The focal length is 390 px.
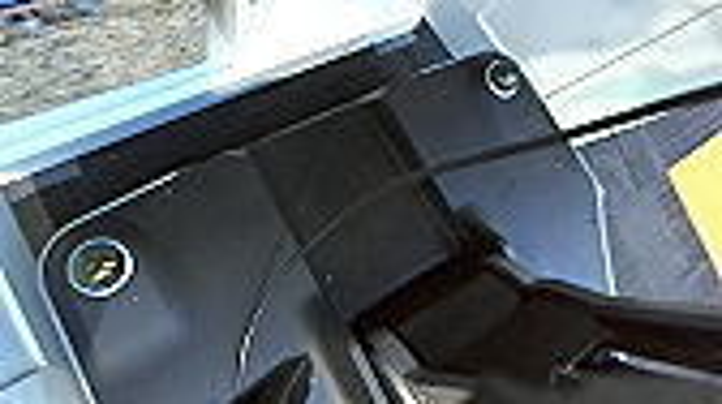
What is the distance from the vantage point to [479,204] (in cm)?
49.8

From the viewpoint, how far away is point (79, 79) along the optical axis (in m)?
0.49

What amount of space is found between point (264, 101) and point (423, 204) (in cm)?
39.7

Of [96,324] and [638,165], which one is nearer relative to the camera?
[96,324]

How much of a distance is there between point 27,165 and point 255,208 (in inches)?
15.10

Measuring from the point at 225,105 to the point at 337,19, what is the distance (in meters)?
0.26

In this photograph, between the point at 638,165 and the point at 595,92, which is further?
the point at 638,165

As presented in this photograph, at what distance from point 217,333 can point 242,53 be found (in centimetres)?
46.6

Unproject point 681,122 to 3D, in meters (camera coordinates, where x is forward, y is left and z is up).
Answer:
(1.053, -0.896, 0.249)

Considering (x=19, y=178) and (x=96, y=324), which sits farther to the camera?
(x=19, y=178)

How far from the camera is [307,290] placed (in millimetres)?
413

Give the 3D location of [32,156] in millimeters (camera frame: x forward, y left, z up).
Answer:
(528, 447, 77)

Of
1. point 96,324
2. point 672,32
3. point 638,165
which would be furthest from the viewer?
point 638,165

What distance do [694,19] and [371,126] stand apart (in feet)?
1.39

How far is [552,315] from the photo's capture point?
1.009ft

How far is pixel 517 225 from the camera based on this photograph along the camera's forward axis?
50.4 centimetres

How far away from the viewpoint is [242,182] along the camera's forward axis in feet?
1.40

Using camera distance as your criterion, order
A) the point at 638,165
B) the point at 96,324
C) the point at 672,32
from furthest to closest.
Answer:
the point at 638,165
the point at 672,32
the point at 96,324

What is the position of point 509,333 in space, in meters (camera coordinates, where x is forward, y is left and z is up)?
(0.315, -0.126, -0.099)

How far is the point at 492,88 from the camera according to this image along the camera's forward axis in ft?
1.78

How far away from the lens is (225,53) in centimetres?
62.6

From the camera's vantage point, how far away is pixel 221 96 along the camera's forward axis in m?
0.68

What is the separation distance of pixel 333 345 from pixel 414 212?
0.20 metres
